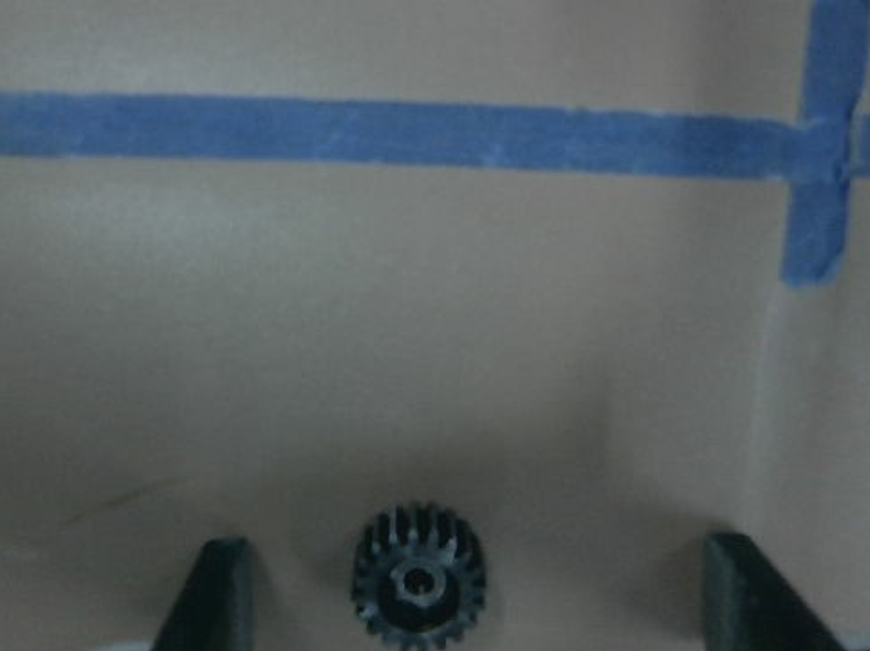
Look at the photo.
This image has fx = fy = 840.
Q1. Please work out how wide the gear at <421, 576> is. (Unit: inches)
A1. Approximately 0.9 in.

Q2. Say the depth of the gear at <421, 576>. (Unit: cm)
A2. Approximately 14.1 cm.

